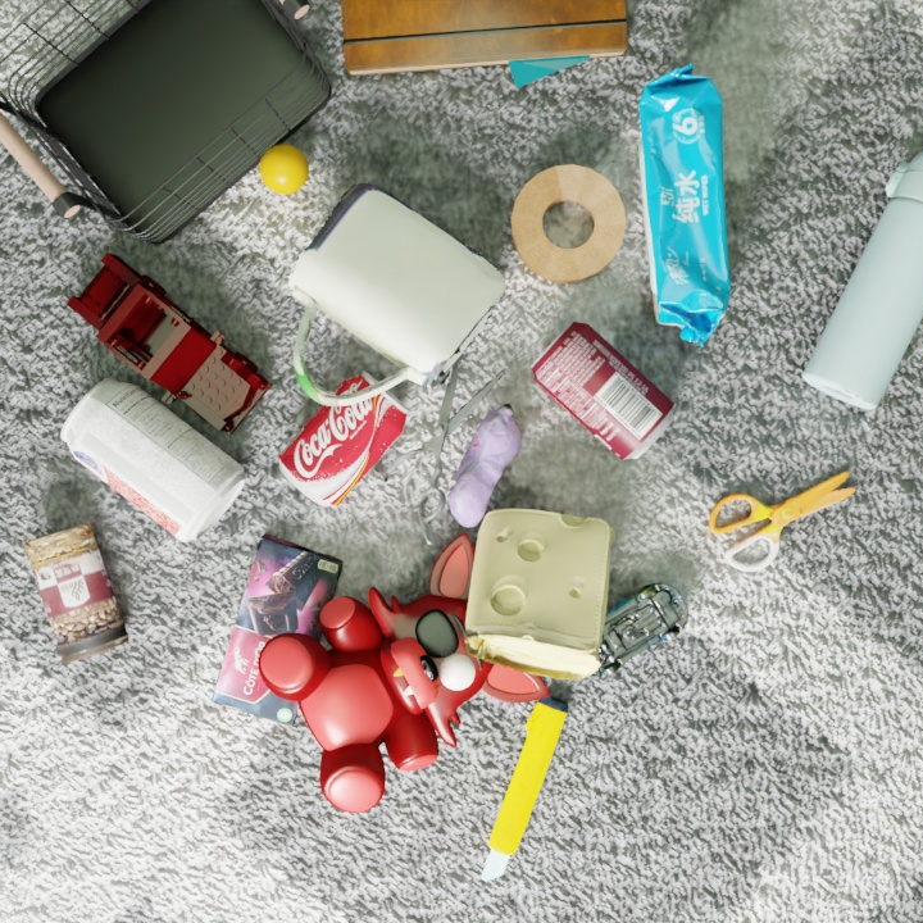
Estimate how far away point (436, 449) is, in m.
0.944
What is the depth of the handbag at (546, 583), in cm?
93.7
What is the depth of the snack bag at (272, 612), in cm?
100.1
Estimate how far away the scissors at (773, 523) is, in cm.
98.7
